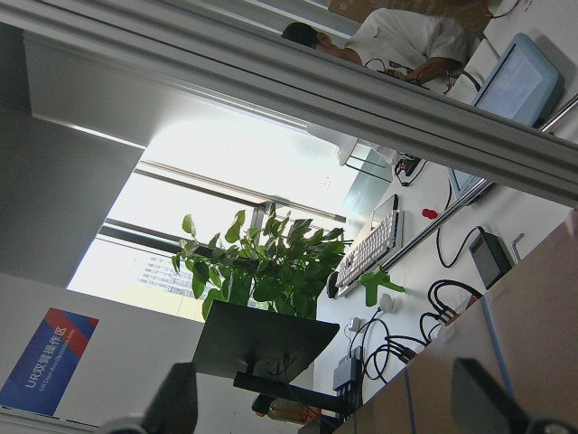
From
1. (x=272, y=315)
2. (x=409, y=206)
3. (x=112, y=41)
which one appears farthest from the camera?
(x=409, y=206)

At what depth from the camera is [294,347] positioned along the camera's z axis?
110.4cm

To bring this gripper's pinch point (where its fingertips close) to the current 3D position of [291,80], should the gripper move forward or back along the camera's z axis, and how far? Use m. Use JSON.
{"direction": "forward", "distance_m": 0.231}

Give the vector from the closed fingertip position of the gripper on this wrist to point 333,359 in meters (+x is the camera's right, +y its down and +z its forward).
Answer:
(0.129, 0.410, 1.222)

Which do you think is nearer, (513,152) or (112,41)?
(112,41)

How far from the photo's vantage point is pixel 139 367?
2.444 meters

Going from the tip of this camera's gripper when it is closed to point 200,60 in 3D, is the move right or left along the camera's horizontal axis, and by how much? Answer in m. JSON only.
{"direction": "left", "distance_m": 0.095}

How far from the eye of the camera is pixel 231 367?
4.020ft

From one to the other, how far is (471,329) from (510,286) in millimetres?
98

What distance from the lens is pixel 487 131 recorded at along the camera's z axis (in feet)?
1.349

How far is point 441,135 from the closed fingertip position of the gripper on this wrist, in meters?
0.322

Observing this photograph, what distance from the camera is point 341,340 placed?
4.501 feet

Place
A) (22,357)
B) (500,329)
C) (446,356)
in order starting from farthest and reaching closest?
1. (22,357)
2. (446,356)
3. (500,329)

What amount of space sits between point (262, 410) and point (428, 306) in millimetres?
733

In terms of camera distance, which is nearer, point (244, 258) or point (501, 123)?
point (501, 123)

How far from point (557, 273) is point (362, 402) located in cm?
72.4

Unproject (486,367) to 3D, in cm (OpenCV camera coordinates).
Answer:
(27.0, 20.8, 58.0)

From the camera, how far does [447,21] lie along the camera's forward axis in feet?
4.307

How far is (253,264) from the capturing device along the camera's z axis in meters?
3.142

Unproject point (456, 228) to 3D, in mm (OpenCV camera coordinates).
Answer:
(354, 24, 899)

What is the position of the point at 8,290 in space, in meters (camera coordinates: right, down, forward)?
(-1.696, 0.442, 2.511)

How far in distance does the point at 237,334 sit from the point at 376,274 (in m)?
0.382

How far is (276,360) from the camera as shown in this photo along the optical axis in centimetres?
116.0

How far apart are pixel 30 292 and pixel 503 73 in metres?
2.745

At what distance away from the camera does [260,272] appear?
3123 mm

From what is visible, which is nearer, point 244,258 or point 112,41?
point 112,41

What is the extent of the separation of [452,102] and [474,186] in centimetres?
40.8
